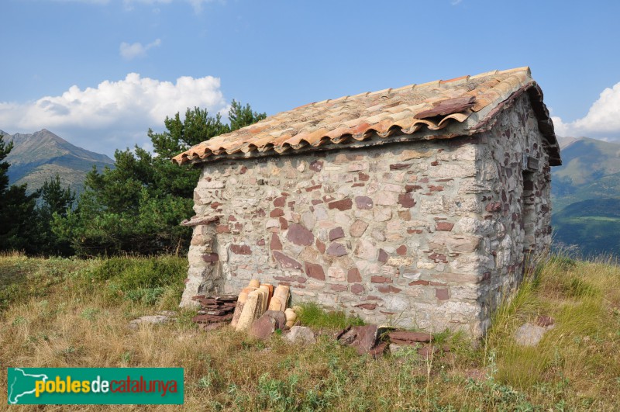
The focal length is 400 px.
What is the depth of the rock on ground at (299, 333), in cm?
451.2
